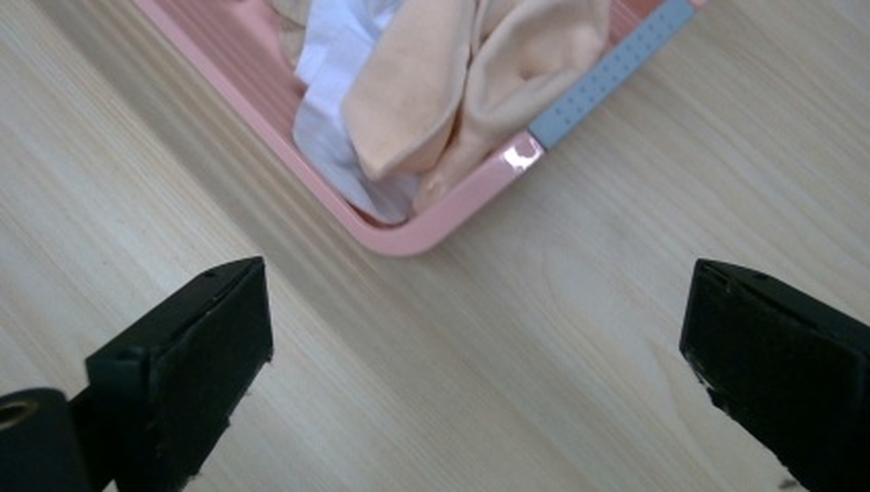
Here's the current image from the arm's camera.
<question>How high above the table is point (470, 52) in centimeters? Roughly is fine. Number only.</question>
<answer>4</answer>
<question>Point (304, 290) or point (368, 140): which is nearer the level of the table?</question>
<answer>point (304, 290)</answer>
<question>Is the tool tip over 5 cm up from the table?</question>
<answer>Yes</answer>
